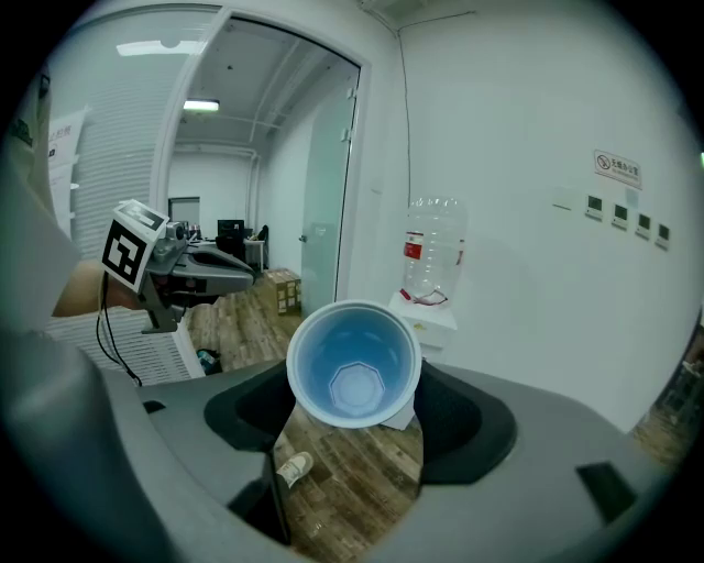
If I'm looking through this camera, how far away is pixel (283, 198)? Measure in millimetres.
Close to 2419 mm.
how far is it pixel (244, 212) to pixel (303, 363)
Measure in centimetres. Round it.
Looks like 452 cm.
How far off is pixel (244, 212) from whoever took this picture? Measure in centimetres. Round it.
About 340 cm.
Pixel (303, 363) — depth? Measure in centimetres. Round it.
8 cm or so.
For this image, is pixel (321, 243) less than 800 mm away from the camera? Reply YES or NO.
NO
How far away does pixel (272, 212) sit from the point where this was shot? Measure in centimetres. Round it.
Roughly 295 cm from the viewpoint.
